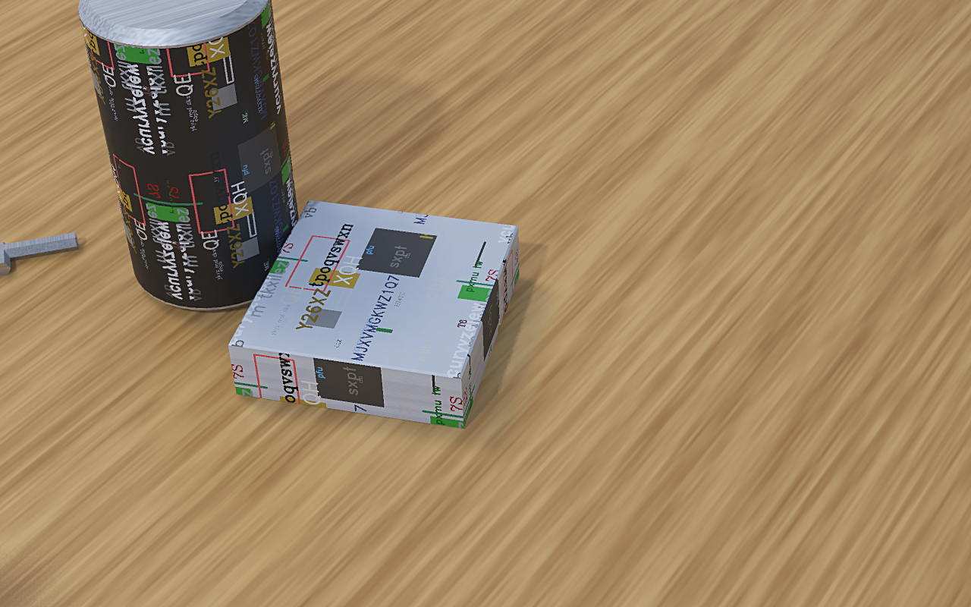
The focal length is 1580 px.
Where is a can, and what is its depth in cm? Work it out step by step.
Pixel: (194, 143)
Opposite edges: (110, 160), (288, 137)
Size in pixels = sqrt((288 - 110)**2 + (160 - 137)**2) = 179 px
Physical size ~ 6.4 cm
Depth = focal length * physical size / size in pixels = 1580 * 6.4 / 179 = 56.5 cm
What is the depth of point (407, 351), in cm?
54.3
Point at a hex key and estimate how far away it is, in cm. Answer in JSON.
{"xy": [35, 249], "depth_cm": 62.7}
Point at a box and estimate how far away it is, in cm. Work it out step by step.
Pixel: (378, 313)
Opposite edges: (258, 292), (499, 328)
Size in pixels = sqrt((499 - 258)**2 + (328 - 292)**2) = 244 px
Physical size ~ 8.8 cm
Depth = focal length * physical size / size in pixels = 1580 * 8.8 / 244 = 57.0 cm
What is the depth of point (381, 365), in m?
0.539
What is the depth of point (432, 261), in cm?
58.2
